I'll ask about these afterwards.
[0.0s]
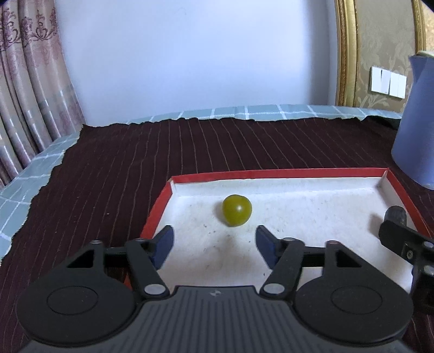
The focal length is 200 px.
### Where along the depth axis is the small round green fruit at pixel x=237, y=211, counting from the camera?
0.209 meters.

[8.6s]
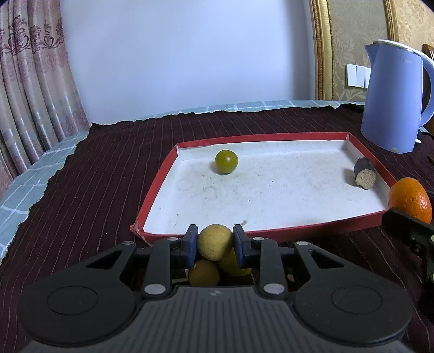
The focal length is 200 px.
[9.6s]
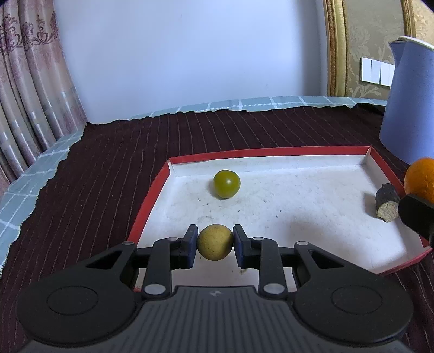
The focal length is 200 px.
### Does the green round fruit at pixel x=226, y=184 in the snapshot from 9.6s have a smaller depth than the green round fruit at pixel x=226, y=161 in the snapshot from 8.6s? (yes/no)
Yes.

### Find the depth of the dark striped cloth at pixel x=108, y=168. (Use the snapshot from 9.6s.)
0.362 meters.

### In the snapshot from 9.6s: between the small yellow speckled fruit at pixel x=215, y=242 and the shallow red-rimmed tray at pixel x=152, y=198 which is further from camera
The shallow red-rimmed tray.

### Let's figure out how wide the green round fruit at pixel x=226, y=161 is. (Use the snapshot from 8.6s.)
0.034 meters.

